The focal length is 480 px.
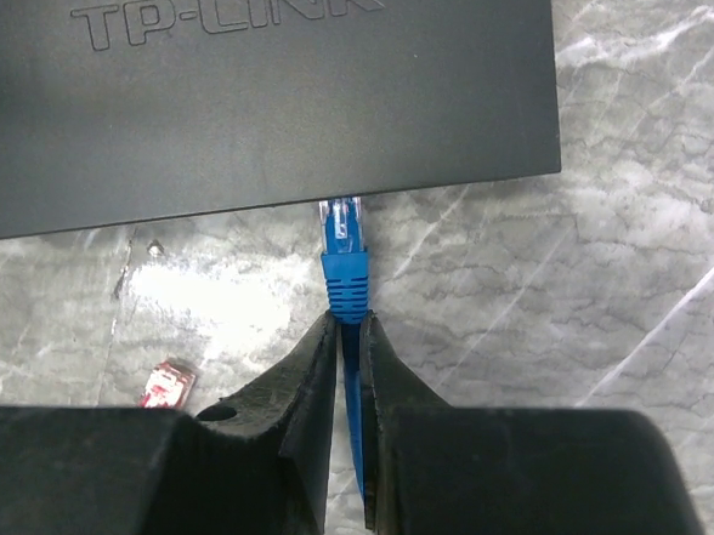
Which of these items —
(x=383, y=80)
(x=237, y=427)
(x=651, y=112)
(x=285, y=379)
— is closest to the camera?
(x=237, y=427)

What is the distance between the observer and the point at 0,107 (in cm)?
12.0

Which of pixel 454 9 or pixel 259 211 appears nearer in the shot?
pixel 454 9

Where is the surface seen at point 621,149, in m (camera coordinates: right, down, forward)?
(0.079, -0.035, 0.140)

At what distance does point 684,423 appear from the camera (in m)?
0.151

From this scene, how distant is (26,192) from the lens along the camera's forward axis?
0.123 m

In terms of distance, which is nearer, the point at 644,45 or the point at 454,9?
the point at 454,9

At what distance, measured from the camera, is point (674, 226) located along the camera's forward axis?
0.142m

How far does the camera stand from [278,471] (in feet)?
0.205

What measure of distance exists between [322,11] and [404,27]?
0.79 inches

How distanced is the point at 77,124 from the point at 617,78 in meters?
0.149

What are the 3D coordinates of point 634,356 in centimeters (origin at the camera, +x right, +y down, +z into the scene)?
(8.8, 2.8, 14.9)

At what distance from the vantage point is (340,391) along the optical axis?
0.156 meters

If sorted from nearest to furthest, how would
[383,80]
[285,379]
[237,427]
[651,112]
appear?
1. [237,427]
2. [285,379]
3. [383,80]
4. [651,112]

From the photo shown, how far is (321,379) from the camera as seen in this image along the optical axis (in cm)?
10.4

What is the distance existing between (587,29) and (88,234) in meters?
0.165

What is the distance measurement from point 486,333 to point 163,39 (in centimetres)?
12.2

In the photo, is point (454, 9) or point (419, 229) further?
point (419, 229)

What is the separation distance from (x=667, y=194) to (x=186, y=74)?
0.459ft

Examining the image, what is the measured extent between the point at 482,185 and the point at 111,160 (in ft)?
0.338

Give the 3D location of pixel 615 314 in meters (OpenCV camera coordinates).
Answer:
(0.081, 0.015, 0.148)

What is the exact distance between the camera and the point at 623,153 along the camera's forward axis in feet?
0.460

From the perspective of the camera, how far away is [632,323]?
0.484 ft
